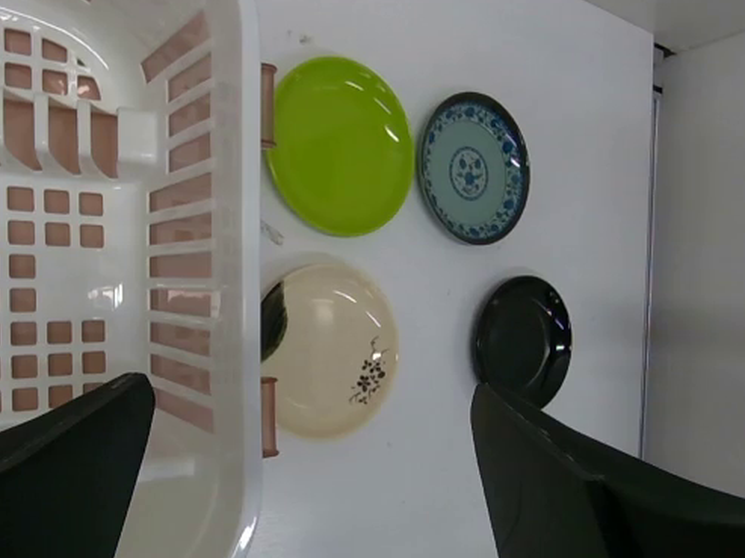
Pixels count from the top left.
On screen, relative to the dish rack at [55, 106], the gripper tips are lower.
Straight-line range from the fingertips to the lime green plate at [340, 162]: 15.8 inches.
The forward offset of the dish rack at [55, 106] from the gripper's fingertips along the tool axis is 9.6 inches.
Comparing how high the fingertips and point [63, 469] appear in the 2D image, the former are higher.
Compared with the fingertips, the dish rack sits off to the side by 6.4 inches left.
